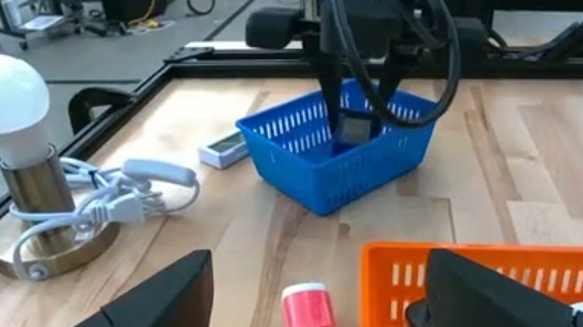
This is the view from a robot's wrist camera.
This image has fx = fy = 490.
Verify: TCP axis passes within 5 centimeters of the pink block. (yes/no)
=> No
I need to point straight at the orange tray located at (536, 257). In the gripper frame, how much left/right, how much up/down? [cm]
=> Right: 12.6 centimeters / down: 7.1 centimeters
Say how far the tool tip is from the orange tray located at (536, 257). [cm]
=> 19.7 centimeters
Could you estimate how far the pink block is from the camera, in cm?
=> 26.9 centimeters
